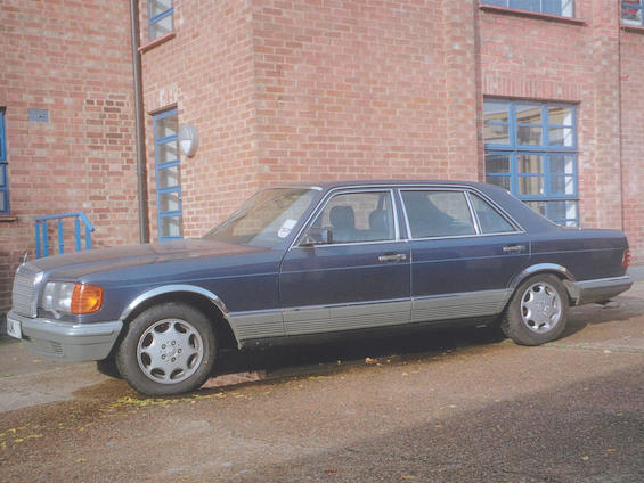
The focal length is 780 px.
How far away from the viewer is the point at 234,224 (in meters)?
6.84

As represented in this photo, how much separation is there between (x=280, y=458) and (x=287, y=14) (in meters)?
6.77

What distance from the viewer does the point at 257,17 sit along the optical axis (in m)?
9.31

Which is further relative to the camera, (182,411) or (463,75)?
(463,75)

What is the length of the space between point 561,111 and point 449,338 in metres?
6.19

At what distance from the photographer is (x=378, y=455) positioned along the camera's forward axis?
158 inches

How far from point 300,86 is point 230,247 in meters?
4.01

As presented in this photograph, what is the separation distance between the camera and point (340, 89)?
32.6ft

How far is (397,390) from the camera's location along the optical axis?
5494mm

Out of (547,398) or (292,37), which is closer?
(547,398)

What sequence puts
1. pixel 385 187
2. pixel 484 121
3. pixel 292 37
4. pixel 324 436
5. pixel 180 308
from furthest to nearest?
pixel 484 121 > pixel 292 37 > pixel 385 187 > pixel 180 308 > pixel 324 436

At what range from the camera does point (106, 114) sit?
11.2 metres

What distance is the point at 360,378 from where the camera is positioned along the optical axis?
19.5 ft

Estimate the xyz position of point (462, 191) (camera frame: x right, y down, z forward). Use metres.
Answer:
(1.26, -0.44, 6.96)

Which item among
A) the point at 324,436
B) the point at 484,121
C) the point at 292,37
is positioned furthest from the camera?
the point at 484,121

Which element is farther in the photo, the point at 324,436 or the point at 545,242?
the point at 545,242

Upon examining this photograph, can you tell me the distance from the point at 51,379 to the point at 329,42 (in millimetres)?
5517

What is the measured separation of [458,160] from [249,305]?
5.82 metres

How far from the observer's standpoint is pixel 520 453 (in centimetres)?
395

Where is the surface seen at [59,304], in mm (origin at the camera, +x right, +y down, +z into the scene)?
(-1823, 440, 5455)

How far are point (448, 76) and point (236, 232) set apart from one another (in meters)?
5.38

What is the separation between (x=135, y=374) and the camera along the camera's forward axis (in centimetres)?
544

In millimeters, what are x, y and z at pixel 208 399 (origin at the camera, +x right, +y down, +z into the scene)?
(-796, 1103, 5458)
